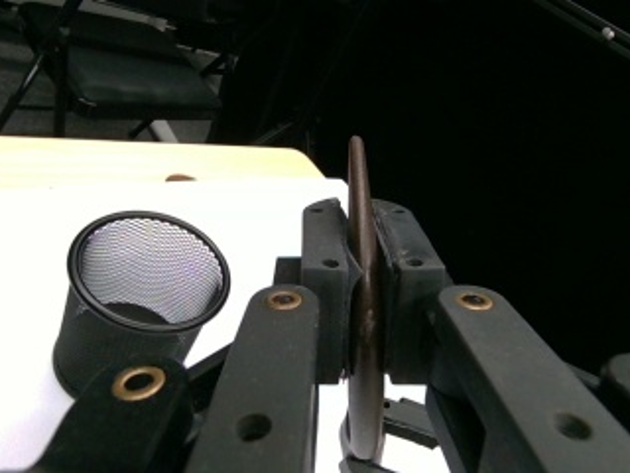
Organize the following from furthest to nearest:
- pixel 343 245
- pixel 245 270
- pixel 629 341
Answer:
pixel 629 341 → pixel 245 270 → pixel 343 245

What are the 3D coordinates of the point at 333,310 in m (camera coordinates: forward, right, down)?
(0.085, 0.004, 0.015)

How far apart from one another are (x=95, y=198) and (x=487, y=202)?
1.055 meters

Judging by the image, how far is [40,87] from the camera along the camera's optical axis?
1.389m

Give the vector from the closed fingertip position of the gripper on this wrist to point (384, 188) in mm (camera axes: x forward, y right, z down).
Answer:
(1303, 221, -167)

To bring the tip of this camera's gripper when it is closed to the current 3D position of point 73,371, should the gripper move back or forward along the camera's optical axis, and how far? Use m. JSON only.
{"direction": "forward", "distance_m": 0.147}

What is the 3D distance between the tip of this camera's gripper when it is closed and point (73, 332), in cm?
20.4

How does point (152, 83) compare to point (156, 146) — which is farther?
point (152, 83)

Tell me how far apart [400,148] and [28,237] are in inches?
45.86

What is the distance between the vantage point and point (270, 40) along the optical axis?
1.332 metres

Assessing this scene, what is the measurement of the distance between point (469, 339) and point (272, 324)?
0.031 m

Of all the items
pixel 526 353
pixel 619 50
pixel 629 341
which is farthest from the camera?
pixel 629 341

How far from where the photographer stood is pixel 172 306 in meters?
0.311

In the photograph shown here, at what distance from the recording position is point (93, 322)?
226 mm

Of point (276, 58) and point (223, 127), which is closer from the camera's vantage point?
point (276, 58)

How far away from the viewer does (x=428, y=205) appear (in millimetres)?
1319

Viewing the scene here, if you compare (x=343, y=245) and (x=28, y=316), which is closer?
(x=343, y=245)

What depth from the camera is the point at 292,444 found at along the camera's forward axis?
0.158 ft

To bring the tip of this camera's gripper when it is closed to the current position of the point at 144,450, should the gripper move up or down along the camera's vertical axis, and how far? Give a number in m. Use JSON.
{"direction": "down", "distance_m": 0.018}

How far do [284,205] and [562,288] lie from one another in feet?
2.916

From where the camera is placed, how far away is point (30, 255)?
32.6cm

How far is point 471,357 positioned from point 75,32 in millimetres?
1225

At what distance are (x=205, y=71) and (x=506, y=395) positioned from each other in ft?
4.299

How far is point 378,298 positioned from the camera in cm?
9.0

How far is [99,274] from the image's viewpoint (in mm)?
272

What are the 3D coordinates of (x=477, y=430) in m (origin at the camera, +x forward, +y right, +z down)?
(0.070, 0.027, 0.032)

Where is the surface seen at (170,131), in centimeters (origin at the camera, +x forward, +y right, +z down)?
(158.5, -53.5, -39.1)
